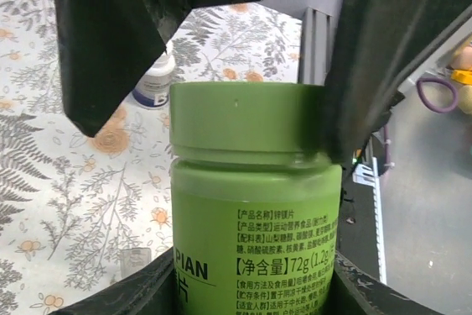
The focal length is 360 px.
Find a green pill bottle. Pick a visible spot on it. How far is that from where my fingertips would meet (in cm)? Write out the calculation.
Where the fingertips would meet: pixel (252, 251), depth ~ 14.9 cm
Green pill bottle: pixel (255, 180), depth ~ 8.4 cm
Forward = object depth - fingertip depth = 8.4 - 14.9 = -6.5 cm
Right of the fingertips ~ 0.1 cm
Down from the fingertips ~ -2.5 cm
Distance = sqrt(forward**2 + right**2 + down**2) = sqrt((-6.5)**2 + 0.1**2 + (-2.5)**2) = 7.0 cm
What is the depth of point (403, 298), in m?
0.089
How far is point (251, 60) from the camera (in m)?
0.579
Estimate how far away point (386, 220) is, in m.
0.515
